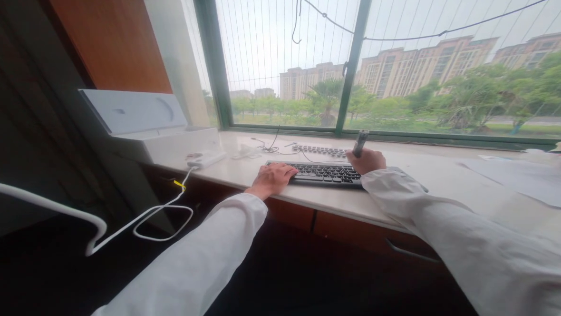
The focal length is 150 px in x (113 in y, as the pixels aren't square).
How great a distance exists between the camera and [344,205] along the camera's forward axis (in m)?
0.326

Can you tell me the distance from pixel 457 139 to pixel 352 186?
0.806m

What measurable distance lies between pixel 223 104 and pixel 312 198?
1215 mm

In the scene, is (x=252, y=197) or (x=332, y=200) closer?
(x=252, y=197)

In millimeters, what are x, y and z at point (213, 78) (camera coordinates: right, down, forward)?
(-495, -776, 1047)

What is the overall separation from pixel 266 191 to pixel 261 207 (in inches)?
2.24

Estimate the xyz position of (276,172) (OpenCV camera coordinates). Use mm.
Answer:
(-10, 49, 376)

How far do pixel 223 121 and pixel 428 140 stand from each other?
139.3 centimetres

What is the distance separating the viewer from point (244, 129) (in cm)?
129.7

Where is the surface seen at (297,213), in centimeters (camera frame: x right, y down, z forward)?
(4.9, 21.5, 44.6)

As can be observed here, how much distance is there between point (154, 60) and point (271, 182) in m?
0.920

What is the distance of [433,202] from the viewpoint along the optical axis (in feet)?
0.869

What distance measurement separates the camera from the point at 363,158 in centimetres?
37.5

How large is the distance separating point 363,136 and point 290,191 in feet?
0.831

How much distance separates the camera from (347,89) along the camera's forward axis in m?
0.790

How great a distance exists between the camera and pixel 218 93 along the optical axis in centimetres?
111.6

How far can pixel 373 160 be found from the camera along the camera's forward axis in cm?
36.8

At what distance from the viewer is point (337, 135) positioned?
92.1 cm

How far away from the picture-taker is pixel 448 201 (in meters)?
0.262
